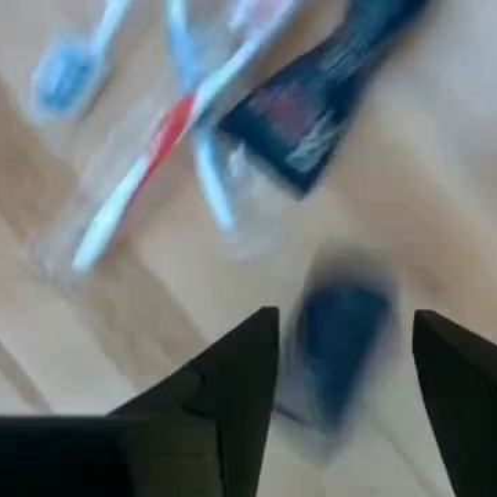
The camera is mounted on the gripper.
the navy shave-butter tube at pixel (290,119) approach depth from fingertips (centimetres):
9
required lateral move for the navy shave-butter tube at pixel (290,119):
left
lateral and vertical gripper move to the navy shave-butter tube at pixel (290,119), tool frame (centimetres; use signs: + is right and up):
-2, 4
